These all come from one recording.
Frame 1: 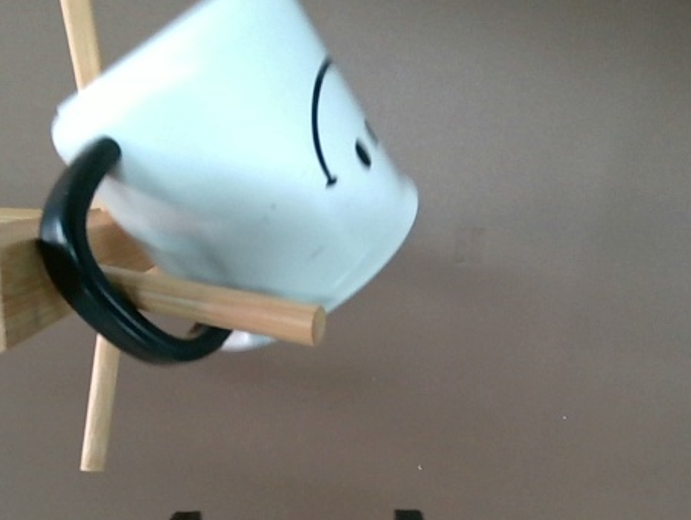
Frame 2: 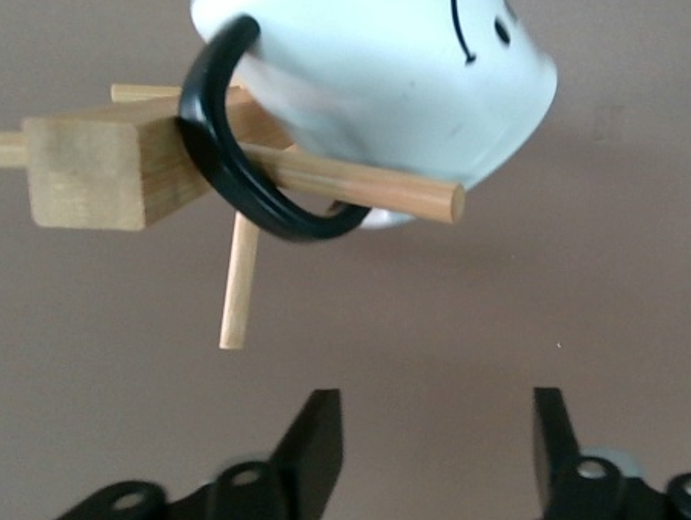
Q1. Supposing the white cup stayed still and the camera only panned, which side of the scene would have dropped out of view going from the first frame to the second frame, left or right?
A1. Right.

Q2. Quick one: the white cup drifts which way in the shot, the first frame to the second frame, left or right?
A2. Right.

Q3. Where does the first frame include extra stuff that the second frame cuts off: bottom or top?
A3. Top.

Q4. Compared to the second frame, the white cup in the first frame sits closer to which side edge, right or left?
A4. Left.

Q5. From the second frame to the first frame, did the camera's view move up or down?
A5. Up.

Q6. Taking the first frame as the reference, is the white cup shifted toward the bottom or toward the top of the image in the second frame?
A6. Toward the top.

